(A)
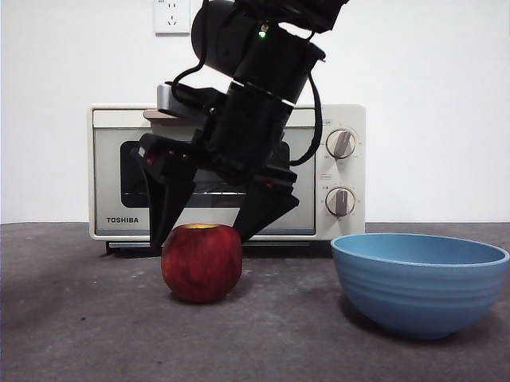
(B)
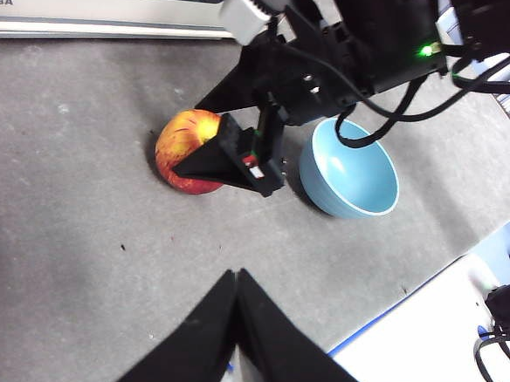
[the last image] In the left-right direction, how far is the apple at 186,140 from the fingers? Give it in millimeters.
43 to the left
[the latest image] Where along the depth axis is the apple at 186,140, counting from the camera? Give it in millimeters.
324
